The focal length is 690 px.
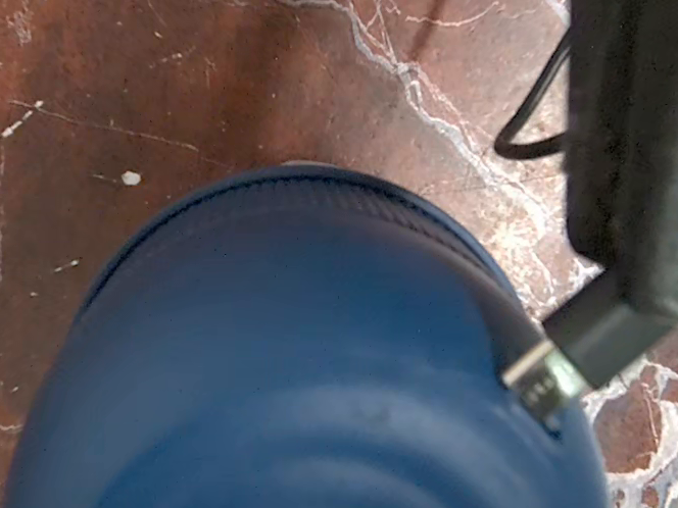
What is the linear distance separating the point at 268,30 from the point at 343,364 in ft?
0.388

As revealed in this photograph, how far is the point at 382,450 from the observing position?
7.8 centimetres

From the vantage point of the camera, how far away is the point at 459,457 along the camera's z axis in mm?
79

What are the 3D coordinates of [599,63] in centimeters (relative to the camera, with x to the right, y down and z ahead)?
(2.6, -1.8, 6.9)

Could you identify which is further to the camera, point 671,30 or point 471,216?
point 471,216

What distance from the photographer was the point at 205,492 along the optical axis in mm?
77

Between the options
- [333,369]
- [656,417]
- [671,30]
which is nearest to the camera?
[671,30]

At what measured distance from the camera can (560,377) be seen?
80mm

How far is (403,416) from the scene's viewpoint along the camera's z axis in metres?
0.078

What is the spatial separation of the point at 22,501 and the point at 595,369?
6.8 cm

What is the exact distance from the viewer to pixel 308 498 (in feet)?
0.254

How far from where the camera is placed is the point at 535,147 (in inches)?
7.42

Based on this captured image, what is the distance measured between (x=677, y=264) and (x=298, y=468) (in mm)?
43

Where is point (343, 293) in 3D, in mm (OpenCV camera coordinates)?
(0, 4, 84)

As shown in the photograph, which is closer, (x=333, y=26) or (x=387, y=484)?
(x=387, y=484)

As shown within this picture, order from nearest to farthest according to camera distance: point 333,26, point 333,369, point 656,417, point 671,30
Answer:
point 671,30
point 333,369
point 333,26
point 656,417

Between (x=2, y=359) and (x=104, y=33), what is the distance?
0.290 feet

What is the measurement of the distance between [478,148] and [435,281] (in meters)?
0.106

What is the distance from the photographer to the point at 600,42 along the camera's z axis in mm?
68

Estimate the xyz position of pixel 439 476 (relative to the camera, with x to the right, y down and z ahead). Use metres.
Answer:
(0.011, 0.022, 0.079)

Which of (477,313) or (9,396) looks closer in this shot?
(477,313)

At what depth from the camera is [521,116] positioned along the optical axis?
0.610ft
